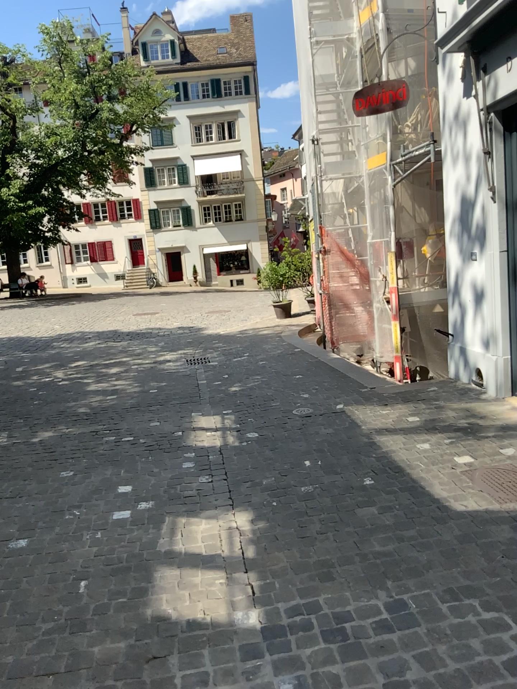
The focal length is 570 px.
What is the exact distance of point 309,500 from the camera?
11.2 ft

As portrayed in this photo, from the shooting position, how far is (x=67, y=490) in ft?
12.6

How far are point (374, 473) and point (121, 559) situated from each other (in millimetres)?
1663

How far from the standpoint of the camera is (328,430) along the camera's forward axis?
465cm

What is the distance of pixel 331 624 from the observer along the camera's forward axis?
226cm

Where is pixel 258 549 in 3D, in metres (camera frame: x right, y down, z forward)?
(-0.01, 1.05, 2.91)

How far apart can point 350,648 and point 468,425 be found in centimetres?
271

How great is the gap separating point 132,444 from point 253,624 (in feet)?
8.62

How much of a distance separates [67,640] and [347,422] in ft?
9.80

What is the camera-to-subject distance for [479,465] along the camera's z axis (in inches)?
143

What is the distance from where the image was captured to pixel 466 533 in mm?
2820

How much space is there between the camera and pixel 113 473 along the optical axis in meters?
4.09

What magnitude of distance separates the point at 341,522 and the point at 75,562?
140 cm

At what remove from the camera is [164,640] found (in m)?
2.25

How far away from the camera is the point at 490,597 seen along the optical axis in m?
2.30

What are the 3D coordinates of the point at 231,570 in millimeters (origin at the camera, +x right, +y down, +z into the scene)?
(-133, 1085, 2734)

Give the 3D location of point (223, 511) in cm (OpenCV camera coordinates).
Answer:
(-21, 99, 338)
